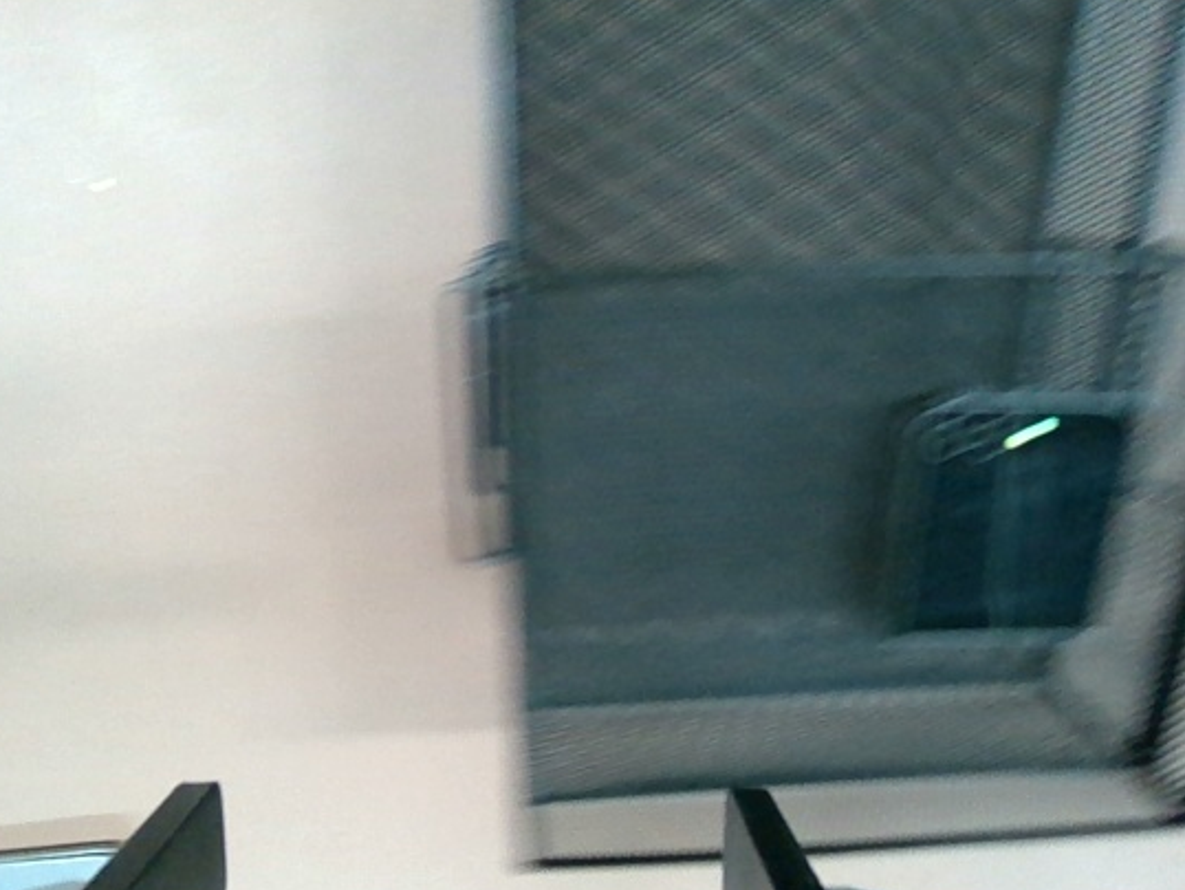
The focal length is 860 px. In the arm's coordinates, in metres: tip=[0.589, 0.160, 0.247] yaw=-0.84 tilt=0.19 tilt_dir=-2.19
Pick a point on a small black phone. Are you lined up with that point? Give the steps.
Small black phone: at (1001, 518)
Going straight down, the gripper lands at: (486, 467)
Offset right in the image ≈ 0.165 m
Offset up in the image ≈ 0.017 m (measured in the arm's xy plane; from this camera angle, the point appears below the landing spot)
Image right, in the arm's axes = (cos(yaw), sin(yaw)) = (cos(-0.84), sin(-0.84)) = (0.667, -0.745)
Image up, in the arm's axes = (-sin(yaw), cos(yaw)) = (0.745, 0.667)
Move = offset right × image right + offset up × image up = 0.165 × (0.667, -0.745) + 0.017 × (0.745, 0.667) = (0.123, -0.112) m
Goal = tip + move = (0.589, 0.160) + (0.123, -0.112) = (0.712, 0.048) m
Length of the move = √(0.123² + (-0.112)²) = 0.166 m
Lined up (within 0.02 m)? 0.166 ≥ 0.02, so no
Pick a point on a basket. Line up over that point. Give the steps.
Basket: at (798, 100)
Going straight down, the gripper lands at: (486, 467)
Offset right in the image ≈ 0.135 m
Offset up in the image ≈ 0.157 m
Image right, in the arm's axes = (cos(yaw), sin(yaw)) = (cos(-0.84), sin(-0.84)) = (0.667, -0.745)
Image up, in the arm's axes = (-sin(yaw), cos(yaw)) = (0.745, 0.667)
Move = offset right × image right + offset up × image up = 0.135 × (0.667, -0.745) + 0.157 × (0.745, 0.667) = (0.207, 0.004) m
Goal = tip + move = (0.589, 0.160) + (0.207, 0.004) = (0.796, 0.164) m
Length of the move = √(0.207² + 0.004²) = 0.207 m
Lined up before the move (within 0.02 m)? 0.207 ≥ 0.02, so no
